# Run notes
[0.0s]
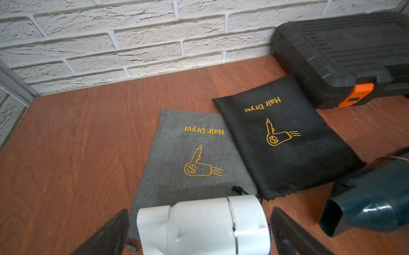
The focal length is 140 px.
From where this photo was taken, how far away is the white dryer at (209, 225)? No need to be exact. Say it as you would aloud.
One hundred sixty-eight millimetres.

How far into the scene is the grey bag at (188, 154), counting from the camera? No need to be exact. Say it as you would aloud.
Two hundred ninety-one millimetres.

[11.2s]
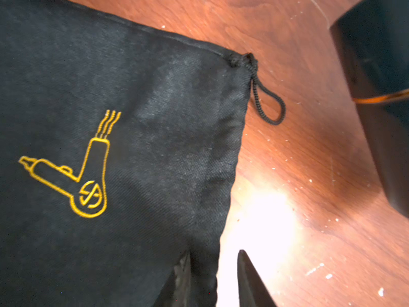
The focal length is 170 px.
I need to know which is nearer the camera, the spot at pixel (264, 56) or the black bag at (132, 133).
The black bag at (132, 133).

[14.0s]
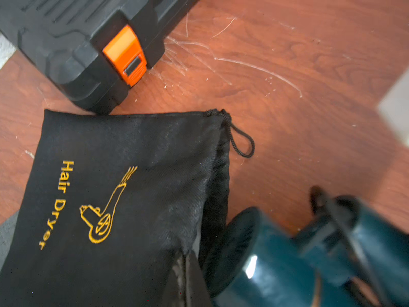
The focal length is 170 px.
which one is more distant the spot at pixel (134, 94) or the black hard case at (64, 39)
The spot at pixel (134, 94).

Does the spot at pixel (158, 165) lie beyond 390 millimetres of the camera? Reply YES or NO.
NO.

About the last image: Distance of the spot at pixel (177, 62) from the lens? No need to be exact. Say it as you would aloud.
Two hundred forty-three millimetres.

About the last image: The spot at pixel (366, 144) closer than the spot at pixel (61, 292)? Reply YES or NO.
NO.

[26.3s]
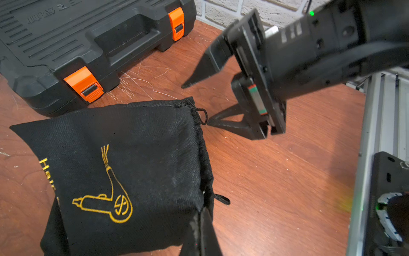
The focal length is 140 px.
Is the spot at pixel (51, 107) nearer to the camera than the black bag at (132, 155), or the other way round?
The black bag at (132, 155).

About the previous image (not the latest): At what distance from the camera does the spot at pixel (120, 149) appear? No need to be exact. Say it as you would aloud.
One hundred ninety-three millimetres.

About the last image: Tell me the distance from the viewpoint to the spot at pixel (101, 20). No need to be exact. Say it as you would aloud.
Two hundred seventy-one millimetres.

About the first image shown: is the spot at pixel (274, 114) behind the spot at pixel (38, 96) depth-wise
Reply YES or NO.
NO.

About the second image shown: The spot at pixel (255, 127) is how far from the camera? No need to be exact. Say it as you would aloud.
One hundred forty-eight millimetres.

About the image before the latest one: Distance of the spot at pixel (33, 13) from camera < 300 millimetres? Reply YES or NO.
YES.

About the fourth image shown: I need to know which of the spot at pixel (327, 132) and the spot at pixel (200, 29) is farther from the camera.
The spot at pixel (200, 29).

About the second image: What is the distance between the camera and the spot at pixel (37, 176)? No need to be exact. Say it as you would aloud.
One hundred fourteen millimetres.

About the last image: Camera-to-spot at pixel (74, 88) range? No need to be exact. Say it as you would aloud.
Two hundred twenty-nine millimetres.

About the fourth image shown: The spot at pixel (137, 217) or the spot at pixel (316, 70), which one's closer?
The spot at pixel (316, 70).

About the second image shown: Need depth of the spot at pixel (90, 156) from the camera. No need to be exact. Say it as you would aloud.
One hundred fifteen millimetres.

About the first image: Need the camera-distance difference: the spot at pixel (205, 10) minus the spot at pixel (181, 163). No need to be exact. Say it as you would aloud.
Ninety-eight millimetres.

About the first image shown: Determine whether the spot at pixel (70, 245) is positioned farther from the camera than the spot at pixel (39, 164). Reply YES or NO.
NO.

